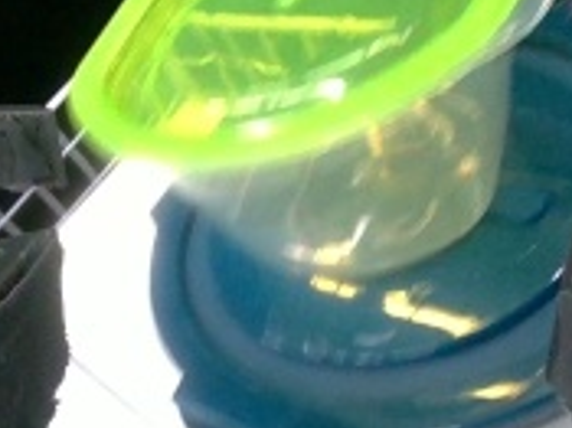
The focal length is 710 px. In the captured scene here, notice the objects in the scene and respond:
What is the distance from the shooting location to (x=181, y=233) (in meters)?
0.218

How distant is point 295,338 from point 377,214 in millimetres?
38

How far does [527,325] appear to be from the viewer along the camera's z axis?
16.3 cm

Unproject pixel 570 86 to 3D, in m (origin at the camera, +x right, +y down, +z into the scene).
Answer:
(0.078, -0.035, 0.204)

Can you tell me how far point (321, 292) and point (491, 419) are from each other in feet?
0.178

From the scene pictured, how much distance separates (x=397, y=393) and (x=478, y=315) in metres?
0.027

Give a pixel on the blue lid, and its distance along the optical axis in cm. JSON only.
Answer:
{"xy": [459, 328], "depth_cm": 16.8}

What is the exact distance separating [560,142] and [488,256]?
4.2 cm

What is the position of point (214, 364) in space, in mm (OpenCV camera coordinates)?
(-19, 40, 188)

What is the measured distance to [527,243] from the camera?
0.576 ft

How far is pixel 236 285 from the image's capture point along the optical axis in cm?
20.1

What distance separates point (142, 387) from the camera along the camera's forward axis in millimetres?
533

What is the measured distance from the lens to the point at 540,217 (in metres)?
0.179

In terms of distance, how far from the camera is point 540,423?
0.509 ft

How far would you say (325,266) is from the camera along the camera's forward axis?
18.8cm
